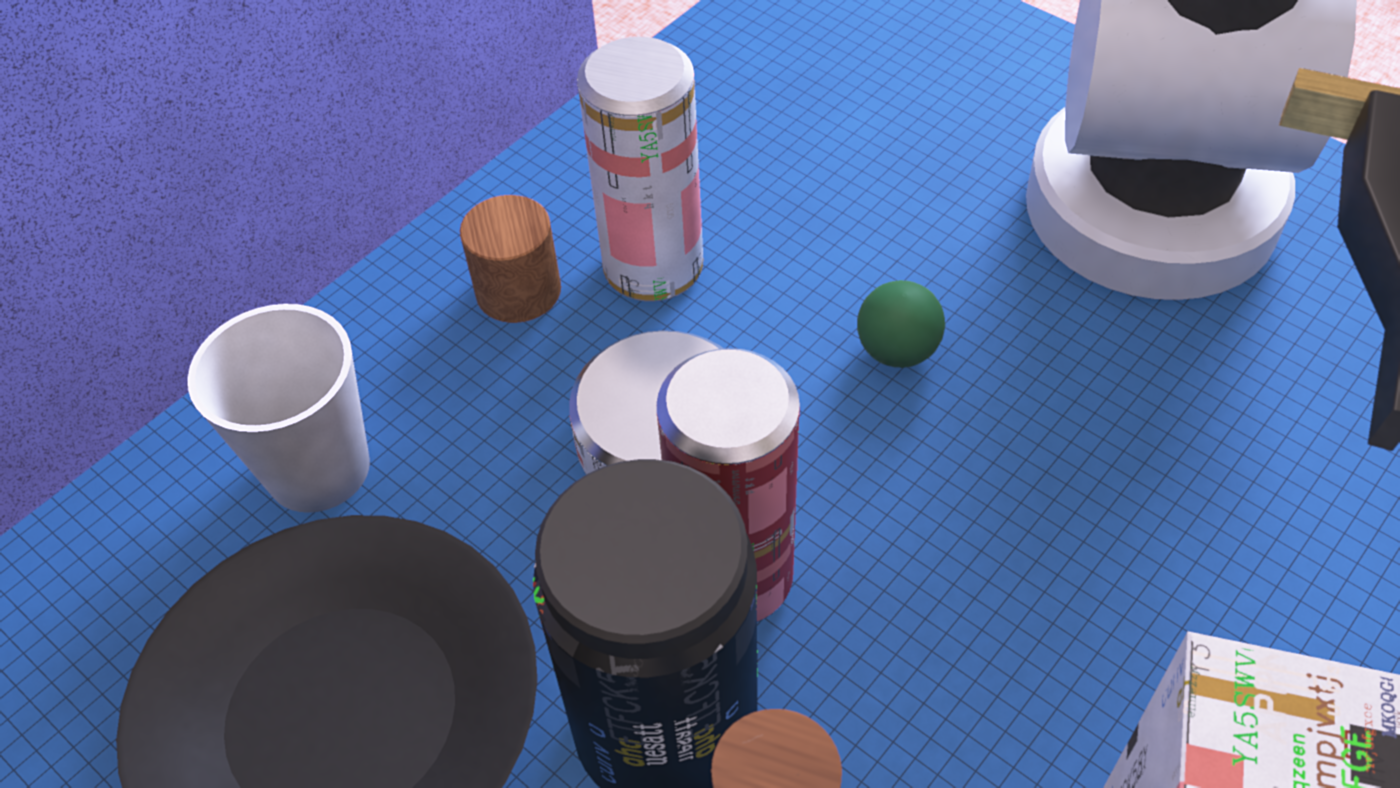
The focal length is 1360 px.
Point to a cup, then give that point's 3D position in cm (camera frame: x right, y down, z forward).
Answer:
[280,385], at (-19.6, -0.4, 63.5)

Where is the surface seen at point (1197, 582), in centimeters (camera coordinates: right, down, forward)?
(21.9, 8.3, 59.6)

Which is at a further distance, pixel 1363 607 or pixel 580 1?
pixel 580 1

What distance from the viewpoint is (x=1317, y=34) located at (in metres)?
0.593

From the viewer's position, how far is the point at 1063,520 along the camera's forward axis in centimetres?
61.7

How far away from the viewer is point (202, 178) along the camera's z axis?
3.069ft

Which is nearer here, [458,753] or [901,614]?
[458,753]

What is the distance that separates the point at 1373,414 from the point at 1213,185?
384 mm

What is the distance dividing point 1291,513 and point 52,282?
0.751 meters

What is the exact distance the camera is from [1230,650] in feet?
1.123

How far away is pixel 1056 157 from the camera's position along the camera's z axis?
710 mm

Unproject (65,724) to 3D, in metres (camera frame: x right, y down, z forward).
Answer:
(-0.269, 0.140, 0.575)

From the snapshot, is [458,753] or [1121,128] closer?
[458,753]

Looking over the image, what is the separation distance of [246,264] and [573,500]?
63.9 centimetres

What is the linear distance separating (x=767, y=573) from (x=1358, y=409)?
0.308m

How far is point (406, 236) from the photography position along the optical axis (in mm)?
741

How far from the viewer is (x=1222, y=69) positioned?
602mm

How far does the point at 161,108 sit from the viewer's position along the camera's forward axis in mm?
880
